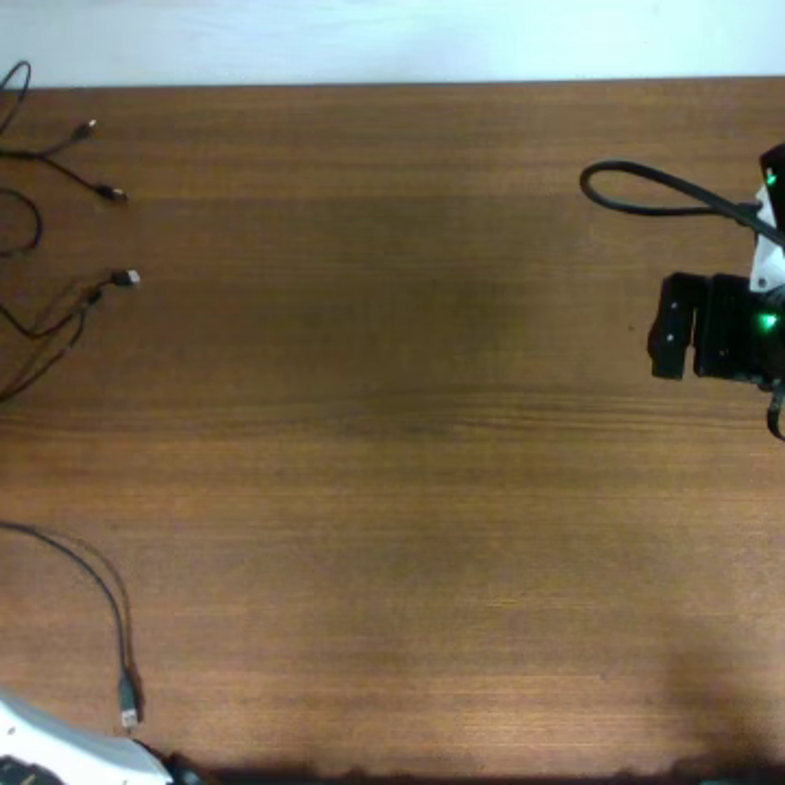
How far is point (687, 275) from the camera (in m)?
0.634
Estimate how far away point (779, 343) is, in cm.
57.2
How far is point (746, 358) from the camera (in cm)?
61.5
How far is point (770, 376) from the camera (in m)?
0.613
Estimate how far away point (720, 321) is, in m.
0.614
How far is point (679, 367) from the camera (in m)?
0.636
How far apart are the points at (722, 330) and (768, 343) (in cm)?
3.7
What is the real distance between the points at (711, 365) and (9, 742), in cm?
46.4
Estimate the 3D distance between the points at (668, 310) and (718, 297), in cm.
3.2
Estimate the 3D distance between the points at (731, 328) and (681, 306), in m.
0.035
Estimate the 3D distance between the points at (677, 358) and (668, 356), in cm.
0.6
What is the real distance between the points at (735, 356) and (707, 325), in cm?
2.6
